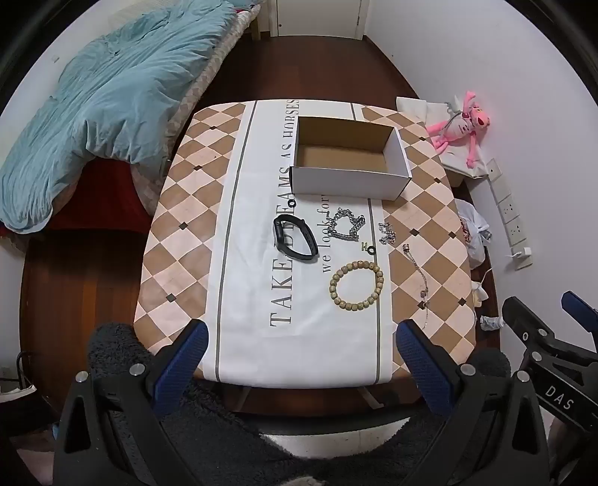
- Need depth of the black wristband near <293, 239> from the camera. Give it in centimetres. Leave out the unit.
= 33.9
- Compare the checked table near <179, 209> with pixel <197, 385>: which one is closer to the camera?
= pixel <197, 385>
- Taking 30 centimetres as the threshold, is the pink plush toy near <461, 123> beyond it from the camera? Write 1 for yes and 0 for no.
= 1
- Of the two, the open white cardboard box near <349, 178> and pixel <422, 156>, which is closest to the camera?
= open white cardboard box near <349, 178>
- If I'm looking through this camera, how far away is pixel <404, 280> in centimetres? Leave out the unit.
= 32.1
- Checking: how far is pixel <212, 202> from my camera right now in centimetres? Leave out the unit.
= 35.7
